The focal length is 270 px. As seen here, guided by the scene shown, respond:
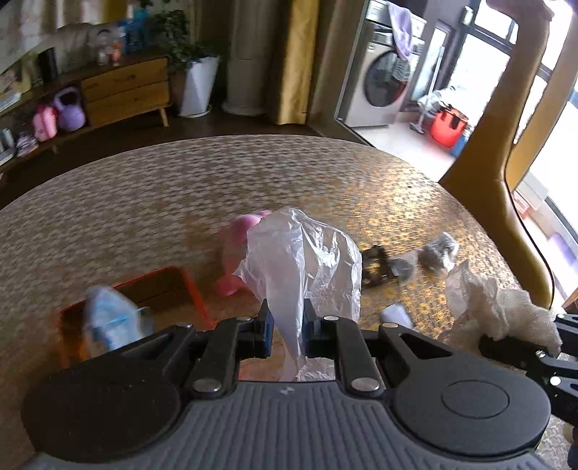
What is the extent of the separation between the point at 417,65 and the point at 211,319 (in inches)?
95.55

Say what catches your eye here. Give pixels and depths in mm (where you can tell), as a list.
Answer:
- clear crumpled plastic bag (303, 260)
- woven desk (181, 188): 474 mm
- orange open-topped bin (163, 289): 324 mm

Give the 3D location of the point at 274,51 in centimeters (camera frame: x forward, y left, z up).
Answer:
(132.4, 7.2, 112.5)

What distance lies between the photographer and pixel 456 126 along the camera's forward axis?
1.875m

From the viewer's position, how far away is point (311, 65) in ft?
4.457

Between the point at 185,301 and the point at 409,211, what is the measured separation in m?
0.463

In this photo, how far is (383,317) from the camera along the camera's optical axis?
1.204 ft

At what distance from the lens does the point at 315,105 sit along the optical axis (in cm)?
156.1

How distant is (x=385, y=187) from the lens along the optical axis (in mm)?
570

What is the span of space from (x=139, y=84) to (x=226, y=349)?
5.306 ft

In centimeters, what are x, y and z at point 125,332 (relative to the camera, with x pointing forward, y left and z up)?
(25.2, 17.9, -10.3)

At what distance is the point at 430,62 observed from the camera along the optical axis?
1782 mm

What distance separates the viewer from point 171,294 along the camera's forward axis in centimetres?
33.4

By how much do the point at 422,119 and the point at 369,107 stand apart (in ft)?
2.580

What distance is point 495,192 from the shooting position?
681 mm

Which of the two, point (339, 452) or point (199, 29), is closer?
point (339, 452)

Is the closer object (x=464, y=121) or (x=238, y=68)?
(x=238, y=68)

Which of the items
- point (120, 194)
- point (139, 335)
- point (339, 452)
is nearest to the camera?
point (339, 452)
